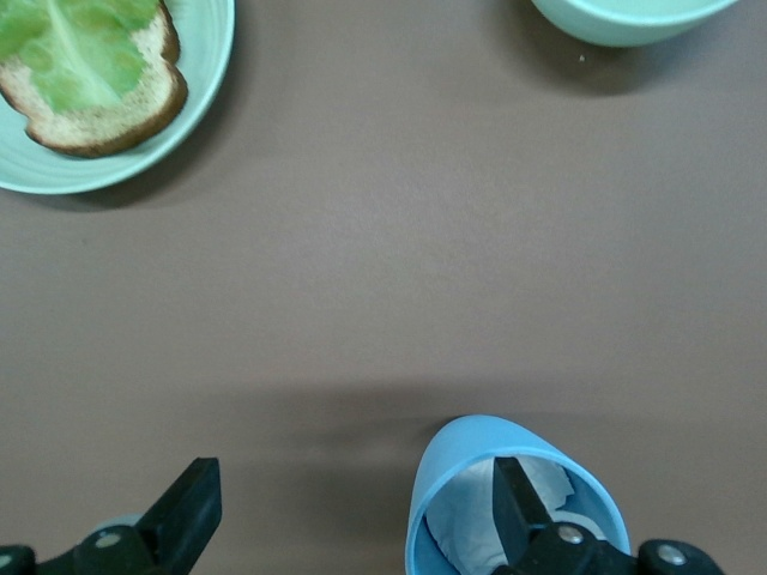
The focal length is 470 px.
<question>Which side of the pale green bowl at (605, 23) would you tap to send it away from the middle of the picture, left or right?</question>
<answer>left</answer>
<question>Would you need to add to the pale green plate at (32, 168)'s x-coordinate to reach the centre's x?</question>
<answer>yes</answer>
